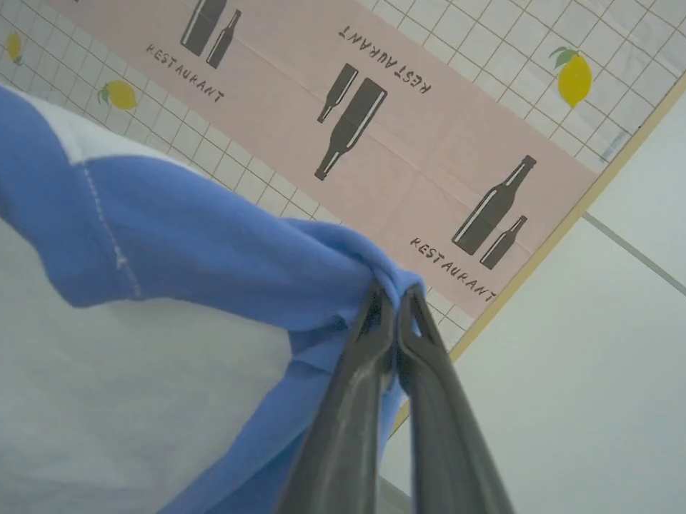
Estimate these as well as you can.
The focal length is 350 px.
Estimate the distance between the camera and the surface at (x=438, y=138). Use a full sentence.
The distance from the camera to the surface at (x=438, y=138) comes out to 55.9 cm.
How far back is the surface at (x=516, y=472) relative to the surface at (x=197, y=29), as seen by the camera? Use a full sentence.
The range offset of the surface at (x=516, y=472) beyond the surface at (x=197, y=29) is 14.8 cm.
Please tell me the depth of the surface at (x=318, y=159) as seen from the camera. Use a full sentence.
The estimated depth of the surface at (x=318, y=159) from the camera is 61.8 cm.
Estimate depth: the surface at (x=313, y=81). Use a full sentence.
The camera sees the surface at (x=313, y=81) at a depth of 59.6 cm.
